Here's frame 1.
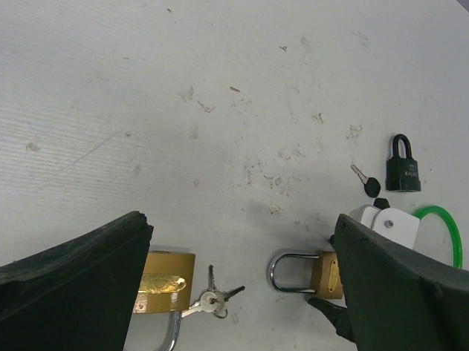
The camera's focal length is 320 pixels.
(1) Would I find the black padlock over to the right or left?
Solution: Right
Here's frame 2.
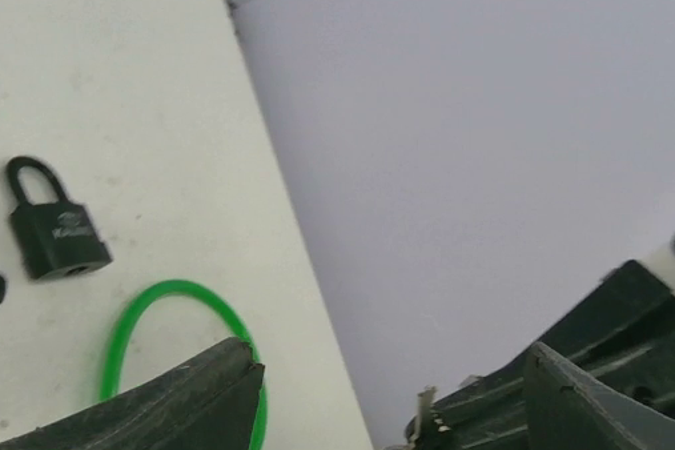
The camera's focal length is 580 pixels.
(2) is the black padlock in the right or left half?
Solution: Left
